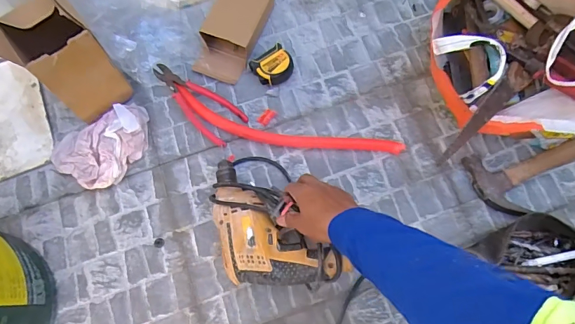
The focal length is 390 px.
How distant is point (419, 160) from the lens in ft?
2.18

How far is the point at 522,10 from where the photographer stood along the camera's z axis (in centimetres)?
68.3

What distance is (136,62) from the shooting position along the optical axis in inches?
28.44

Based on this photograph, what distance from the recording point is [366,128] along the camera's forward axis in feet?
2.30

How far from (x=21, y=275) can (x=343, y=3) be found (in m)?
0.70

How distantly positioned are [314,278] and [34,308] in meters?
0.39

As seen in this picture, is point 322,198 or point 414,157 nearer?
point 322,198

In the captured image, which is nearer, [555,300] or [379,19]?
[555,300]

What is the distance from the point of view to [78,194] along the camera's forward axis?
0.65 m

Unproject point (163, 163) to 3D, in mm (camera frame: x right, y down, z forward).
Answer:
(-214, 2, 680)

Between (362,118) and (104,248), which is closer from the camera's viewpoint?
(104,248)

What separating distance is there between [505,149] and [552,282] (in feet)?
0.72

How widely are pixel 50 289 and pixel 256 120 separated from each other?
0.41 metres

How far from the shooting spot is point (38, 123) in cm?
69.7

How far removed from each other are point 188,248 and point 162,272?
53mm

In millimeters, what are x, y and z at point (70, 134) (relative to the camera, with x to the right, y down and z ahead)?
(-380, -49, 689)

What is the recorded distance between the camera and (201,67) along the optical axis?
728 mm

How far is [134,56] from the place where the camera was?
2.400 feet

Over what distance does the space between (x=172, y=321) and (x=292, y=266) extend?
0.22m

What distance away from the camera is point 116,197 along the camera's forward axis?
2.172 ft

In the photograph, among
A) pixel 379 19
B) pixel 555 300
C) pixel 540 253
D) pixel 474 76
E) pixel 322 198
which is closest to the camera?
pixel 555 300

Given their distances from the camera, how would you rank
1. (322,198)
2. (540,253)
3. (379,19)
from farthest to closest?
1. (379,19)
2. (540,253)
3. (322,198)

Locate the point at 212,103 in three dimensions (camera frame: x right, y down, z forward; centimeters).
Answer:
(-13.3, -10.5, 70.2)
